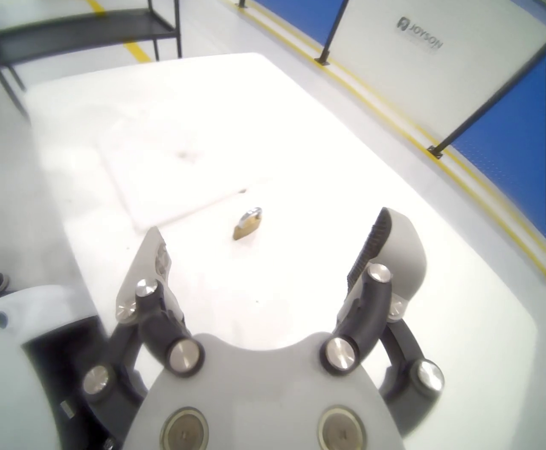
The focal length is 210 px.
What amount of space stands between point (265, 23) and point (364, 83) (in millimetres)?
1348

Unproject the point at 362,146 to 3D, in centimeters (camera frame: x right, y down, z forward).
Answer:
(22.4, -15.9, 49.9)

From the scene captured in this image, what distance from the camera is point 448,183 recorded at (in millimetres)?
1513

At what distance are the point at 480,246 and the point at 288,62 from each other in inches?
84.70

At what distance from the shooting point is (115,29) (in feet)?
2.707

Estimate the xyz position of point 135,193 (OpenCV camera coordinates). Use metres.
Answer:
(-0.203, -0.027, 0.301)

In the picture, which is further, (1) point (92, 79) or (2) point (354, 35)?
(2) point (354, 35)

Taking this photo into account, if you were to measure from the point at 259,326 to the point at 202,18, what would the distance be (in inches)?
112.68

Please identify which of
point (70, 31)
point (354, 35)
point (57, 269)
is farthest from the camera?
point (354, 35)

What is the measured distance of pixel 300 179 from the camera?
0.397m

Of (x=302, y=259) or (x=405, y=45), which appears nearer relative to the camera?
(x=302, y=259)

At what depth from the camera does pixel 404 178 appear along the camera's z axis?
4.727 feet

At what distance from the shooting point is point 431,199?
4.583ft

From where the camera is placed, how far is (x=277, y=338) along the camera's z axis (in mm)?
254

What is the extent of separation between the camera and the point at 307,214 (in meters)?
0.360

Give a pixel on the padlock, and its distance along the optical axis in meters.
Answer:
[247, 224], 0.290 meters

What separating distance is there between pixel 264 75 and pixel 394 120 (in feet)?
5.581

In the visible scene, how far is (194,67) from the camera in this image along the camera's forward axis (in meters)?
0.498
